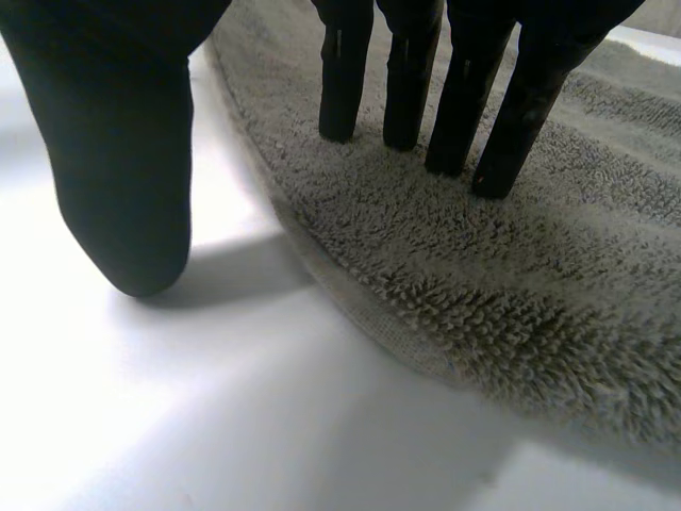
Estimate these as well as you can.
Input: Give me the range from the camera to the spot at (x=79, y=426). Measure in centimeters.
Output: 14.8 cm
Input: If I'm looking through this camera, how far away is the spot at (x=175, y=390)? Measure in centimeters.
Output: 15.7 cm
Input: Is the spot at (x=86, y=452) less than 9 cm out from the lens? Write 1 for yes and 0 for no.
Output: 0
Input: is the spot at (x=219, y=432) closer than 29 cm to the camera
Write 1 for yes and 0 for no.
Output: 1
